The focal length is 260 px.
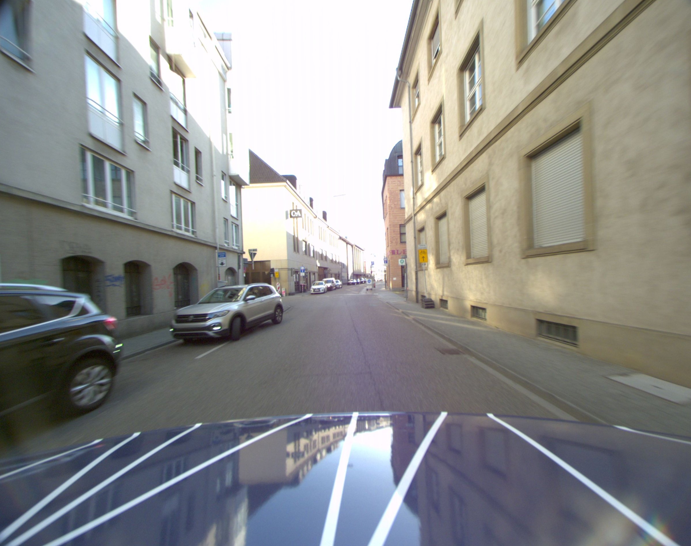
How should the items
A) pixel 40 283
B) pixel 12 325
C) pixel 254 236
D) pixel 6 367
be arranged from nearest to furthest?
1. pixel 6 367
2. pixel 12 325
3. pixel 40 283
4. pixel 254 236

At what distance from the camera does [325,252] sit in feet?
163

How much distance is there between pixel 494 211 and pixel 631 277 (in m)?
3.61

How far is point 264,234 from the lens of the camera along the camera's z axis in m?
29.1

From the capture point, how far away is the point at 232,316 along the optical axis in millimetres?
7273

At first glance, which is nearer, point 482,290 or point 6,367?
point 6,367

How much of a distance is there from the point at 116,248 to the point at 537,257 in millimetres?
10918

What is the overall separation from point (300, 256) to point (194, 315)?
88.6 ft

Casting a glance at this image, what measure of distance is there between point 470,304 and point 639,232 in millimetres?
5057

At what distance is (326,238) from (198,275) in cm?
3966

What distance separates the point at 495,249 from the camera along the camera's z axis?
6.73 meters

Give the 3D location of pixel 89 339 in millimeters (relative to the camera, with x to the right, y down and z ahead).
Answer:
(-3448, 908, 3669)

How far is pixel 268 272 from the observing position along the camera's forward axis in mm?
28105

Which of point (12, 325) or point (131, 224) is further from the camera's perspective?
point (131, 224)

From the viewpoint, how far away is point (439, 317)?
974 centimetres

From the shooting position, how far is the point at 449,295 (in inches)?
394

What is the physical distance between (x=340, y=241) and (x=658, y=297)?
199 ft

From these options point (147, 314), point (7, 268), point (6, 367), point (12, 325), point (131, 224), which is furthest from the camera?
point (147, 314)

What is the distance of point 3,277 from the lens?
533 cm

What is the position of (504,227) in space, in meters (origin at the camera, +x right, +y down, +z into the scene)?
(3.93, -1.10, 6.33)

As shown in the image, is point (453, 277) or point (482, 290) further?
point (453, 277)

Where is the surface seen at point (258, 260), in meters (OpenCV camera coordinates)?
(-9.42, -1.30, 29.09)

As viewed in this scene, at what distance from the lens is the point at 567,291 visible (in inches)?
180
